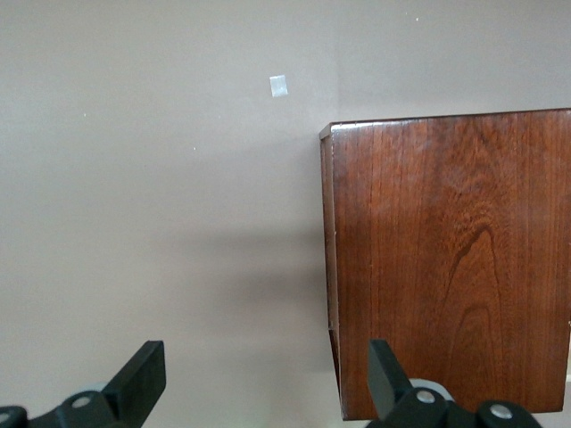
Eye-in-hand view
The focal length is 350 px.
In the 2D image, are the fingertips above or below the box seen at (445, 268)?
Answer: In the 2D image, the fingertips are below the box seen at (445, 268).
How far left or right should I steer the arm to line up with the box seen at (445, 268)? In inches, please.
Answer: It's 7.0 inches right.
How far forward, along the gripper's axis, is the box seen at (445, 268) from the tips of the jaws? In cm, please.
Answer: Close to 20.3 centimeters.
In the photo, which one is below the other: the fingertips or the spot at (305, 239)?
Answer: The fingertips appear below the spot at (305, 239) in the photo.
